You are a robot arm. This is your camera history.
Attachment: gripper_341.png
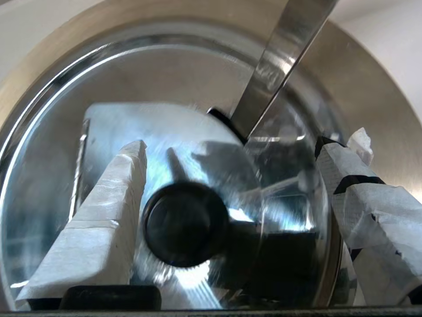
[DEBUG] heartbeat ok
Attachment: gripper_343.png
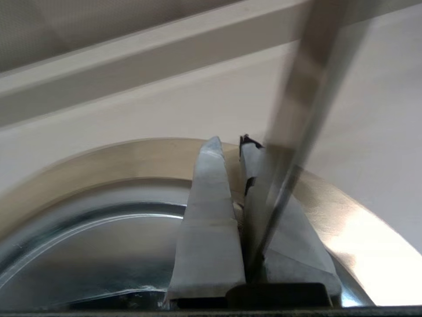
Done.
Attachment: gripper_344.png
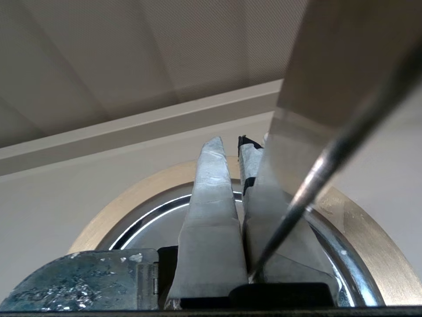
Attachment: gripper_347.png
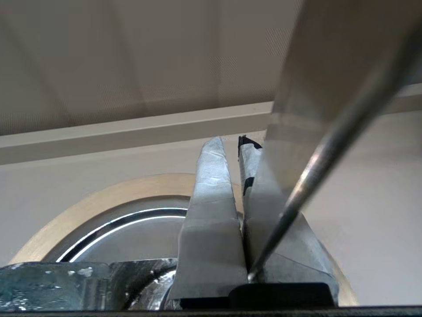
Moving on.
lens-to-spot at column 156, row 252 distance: 22 centimeters.
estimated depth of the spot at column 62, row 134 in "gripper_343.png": 16 centimeters.
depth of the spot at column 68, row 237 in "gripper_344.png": 26 centimeters.
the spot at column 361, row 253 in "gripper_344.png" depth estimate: 21 centimeters.
